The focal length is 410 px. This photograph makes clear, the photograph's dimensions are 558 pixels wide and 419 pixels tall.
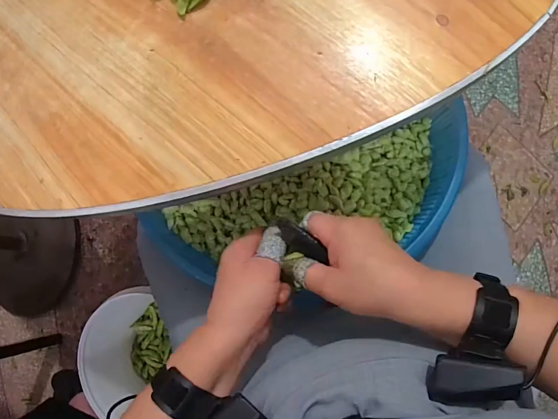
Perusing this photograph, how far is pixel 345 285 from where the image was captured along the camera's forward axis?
29.8 cm

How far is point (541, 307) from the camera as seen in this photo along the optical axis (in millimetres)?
255

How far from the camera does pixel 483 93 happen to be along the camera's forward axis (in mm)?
1063

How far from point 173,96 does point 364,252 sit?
200 millimetres

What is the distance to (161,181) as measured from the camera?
1.048 ft

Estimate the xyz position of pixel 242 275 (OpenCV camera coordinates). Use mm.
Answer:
(-30, 54, 339)

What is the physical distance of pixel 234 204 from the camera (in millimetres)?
490

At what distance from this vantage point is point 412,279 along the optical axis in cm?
28.6

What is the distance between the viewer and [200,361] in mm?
308

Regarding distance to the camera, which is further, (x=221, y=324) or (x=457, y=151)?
(x=457, y=151)

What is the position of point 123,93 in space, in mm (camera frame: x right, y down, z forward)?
(-136, -104, 334)

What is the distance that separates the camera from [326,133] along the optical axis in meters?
0.313

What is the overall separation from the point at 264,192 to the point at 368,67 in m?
0.210

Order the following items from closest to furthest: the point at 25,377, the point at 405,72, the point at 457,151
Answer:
the point at 405,72 < the point at 457,151 < the point at 25,377

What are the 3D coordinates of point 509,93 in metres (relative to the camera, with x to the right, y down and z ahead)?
(0.675, -0.368, 1.061)

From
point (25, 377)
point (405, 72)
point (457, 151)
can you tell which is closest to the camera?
point (405, 72)

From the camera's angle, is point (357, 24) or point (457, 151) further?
point (457, 151)

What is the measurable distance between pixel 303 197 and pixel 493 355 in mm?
264

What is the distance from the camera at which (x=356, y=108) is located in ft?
1.021

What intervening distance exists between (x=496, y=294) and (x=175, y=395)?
0.260 metres

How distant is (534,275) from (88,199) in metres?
1.099

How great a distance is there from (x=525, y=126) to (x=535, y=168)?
0.421 feet
